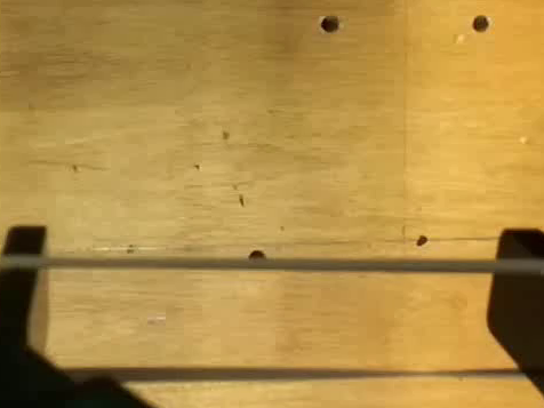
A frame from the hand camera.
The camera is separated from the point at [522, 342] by 15.9 centimetres.
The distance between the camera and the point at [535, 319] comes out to 15.5 centimetres.
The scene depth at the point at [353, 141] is 46.9 centimetres.
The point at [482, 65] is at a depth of 47.4 centimetres.
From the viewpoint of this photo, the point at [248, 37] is 44.9 centimetres away.
